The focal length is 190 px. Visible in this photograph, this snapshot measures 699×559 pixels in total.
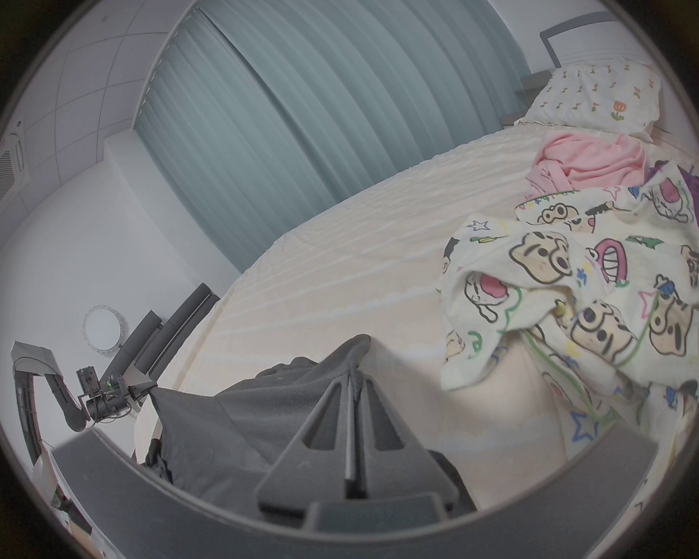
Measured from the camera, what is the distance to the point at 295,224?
1.694m

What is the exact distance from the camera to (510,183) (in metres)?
0.253

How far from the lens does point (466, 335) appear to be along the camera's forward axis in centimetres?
10.8

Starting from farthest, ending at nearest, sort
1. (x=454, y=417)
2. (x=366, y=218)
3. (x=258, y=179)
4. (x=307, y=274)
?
(x=258, y=179) > (x=366, y=218) > (x=307, y=274) > (x=454, y=417)

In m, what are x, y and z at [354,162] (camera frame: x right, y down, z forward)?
(0.037, -0.825, 1.206)

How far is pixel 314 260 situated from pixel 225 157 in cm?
174.1

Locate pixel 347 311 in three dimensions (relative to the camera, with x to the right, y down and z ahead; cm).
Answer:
(-0.2, 4.4, 25.9)

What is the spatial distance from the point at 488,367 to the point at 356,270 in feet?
0.819

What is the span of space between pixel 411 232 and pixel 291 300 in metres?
0.273

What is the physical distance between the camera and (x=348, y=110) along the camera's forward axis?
973 millimetres

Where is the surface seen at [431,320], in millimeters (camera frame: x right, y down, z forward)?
(81, 40, 172)

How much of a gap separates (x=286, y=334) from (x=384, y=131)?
131.6 centimetres

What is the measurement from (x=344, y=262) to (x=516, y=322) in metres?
0.318

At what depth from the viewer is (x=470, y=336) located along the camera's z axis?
10.5 cm

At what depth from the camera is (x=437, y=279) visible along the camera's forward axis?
0.207m

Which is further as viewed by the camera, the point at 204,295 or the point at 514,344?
the point at 204,295

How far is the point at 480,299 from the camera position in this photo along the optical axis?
10.8cm

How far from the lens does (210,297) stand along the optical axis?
1.927 meters

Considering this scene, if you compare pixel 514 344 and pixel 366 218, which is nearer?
pixel 514 344

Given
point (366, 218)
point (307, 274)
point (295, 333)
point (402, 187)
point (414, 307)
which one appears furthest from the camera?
point (402, 187)

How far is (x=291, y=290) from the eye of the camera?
0.431 meters

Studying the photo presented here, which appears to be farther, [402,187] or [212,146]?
[212,146]

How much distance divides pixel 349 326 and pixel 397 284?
82 mm
